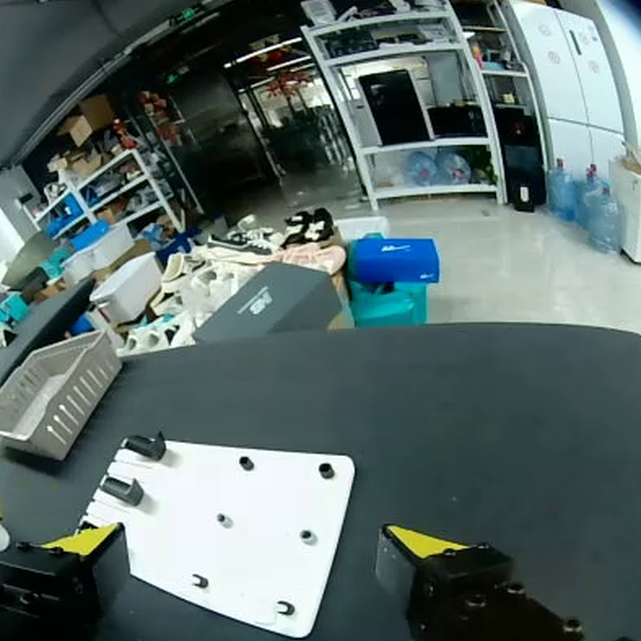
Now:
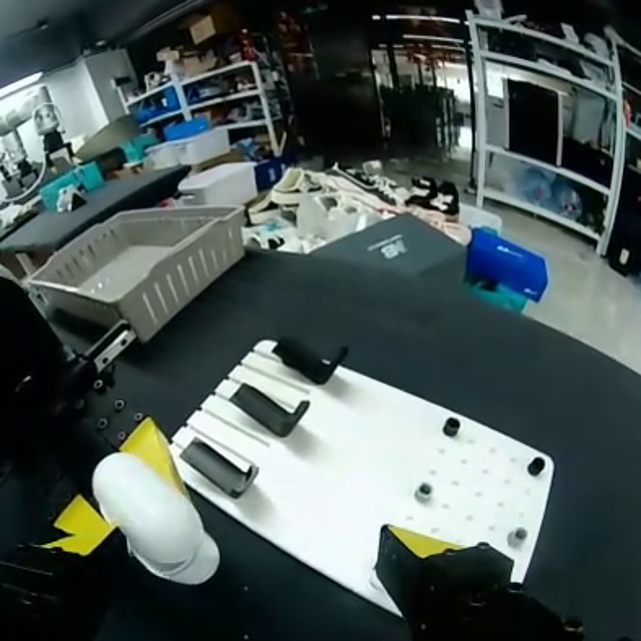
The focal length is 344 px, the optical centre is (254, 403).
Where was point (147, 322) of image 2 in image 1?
[58, 446]
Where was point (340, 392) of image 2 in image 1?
[172, 461]
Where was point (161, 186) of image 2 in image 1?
[75, 304]
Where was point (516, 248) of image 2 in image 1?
[401, 241]
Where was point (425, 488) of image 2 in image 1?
[221, 517]
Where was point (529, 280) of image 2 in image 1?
[422, 267]
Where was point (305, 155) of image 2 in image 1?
[206, 222]
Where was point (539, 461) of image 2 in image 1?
[325, 465]
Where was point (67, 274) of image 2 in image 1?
[2, 418]
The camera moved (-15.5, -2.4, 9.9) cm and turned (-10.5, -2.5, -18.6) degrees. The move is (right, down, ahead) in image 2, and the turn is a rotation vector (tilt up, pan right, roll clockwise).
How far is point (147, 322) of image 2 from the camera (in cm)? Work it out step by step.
Match in image 1: (58, 446)
Lens distortion: too large to triangulate
Depth by eye ≈ 39.3 cm
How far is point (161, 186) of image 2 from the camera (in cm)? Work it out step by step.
Match in image 1: (75, 304)
Lens distortion: too large to triangulate
Depth by eye ≈ 117.7 cm
